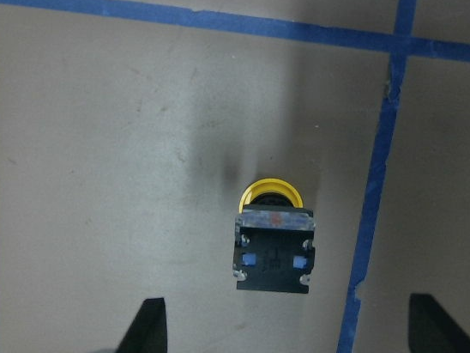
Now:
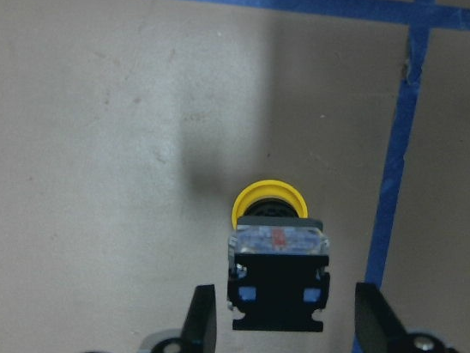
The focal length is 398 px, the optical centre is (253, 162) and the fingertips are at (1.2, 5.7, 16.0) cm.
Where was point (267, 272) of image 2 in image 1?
[265, 243]
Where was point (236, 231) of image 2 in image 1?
[242, 213]
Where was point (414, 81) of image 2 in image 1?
[394, 98]
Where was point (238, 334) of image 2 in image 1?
[240, 313]
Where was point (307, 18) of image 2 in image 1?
[305, 45]
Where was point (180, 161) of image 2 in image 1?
[197, 160]
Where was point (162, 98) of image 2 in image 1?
[184, 108]
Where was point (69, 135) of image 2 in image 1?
[107, 136]
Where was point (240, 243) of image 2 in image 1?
[245, 221]
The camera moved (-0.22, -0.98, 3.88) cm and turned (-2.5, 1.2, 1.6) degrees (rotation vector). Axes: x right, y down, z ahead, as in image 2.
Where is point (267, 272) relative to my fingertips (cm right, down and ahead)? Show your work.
Match in image 1: (265, 243)
Lens distortion: small
Corrected for the turn = (265, 243) rotated by (2.5, -1.2, -1.6) degrees = (259, 225)
Parallax in y = 225 - 272 = -47 px
Pixels from centre = 225 - 162 = 63 px
Depth = (focal length * move down - pixels from centre * move ahead) / parallax = (398 * (-0.98) - 63 * 3.88) / (-47) = (-390.04 - 244.44) / (-47) = -634.48 / (-47) = 13.5 cm
Right of the camera = (x - centre x) * depth / focal length = (267 - 253) * 13.5 / 398 = 0.5 cm
Down from the camera = (y - centre y) * depth / focal length = (272 - 162) * 13.5 / 398 = 3.7 cm
Offset = (right, down, depth) - fingertips = (0.5, 3.7, 13.5) - (1.2, 5.7, 16.0) = (-0.7, -2.0, -2.5) cm
Is that point where the fingertips would close? no
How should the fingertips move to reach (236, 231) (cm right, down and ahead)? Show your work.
Match in image 1: (242, 213)
Lens distortion: small
Corrected for the turn = (242, 213) rotated by (2.5, -1.2, -1.6) degrees = (235, 196)
Parallax in y = 196 - 231 = -35 px
Pixels from centre = 196 - 162 = 34 px
Depth = (focal length * move down - pixels from centre * move ahead) / parallax = (398 * (-0.98) - 34 * 3.88) / (-35) = (-390.04 - 131.92) / (-35) = -521.96 / (-35) = 14.9 cm
Right of the camera = (x - centre x) * depth / focal length = (236 - 253) * 14.9 / 398 = -0.6 cm
Down from the camera = (y - centre y) * depth / focal length = (231 - 162) * 14.9 / 398 = 2.6 cm
Offset = (right, down, depth) - fingertips = (-0.6, 2.6, 14.9) - (1.2, 5.7, 16.0) = (-1.8, -3.1, -1.1) cm
Is that point where the fingertips would close? no
